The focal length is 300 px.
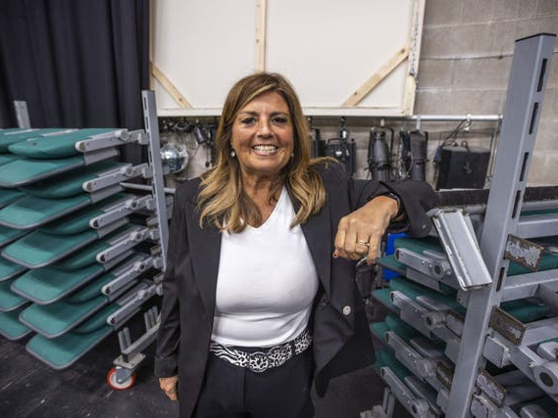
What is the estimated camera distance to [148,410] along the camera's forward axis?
171cm

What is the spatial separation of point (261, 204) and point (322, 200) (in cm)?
20

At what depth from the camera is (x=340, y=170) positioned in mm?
1055

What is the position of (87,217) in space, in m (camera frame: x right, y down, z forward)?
(-1.03, 0.05, 1.69)

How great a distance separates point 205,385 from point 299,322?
0.37 meters

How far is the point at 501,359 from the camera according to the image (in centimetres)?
73

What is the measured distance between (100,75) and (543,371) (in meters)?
3.59

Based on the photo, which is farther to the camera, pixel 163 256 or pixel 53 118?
pixel 53 118

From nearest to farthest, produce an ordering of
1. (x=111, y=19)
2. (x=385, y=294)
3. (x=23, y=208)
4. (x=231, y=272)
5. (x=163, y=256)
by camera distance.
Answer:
(x=231, y=272), (x=385, y=294), (x=23, y=208), (x=163, y=256), (x=111, y=19)

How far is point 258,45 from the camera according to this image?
261 cm

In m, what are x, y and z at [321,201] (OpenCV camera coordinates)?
(0.13, -0.02, 0.93)

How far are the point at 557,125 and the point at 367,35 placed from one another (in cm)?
159

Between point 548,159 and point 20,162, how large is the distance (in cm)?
346

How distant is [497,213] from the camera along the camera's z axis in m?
0.71

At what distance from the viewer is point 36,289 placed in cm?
164

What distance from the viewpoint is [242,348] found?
0.96m

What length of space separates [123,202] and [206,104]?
152 centimetres

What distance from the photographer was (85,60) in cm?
295

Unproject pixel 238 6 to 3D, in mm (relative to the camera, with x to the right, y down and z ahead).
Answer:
(-344, -1761, 2653)

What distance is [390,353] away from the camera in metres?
1.34

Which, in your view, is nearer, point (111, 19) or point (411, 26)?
point (411, 26)

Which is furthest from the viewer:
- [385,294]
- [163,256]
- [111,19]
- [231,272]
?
[111,19]

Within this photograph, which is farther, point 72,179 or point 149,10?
point 149,10
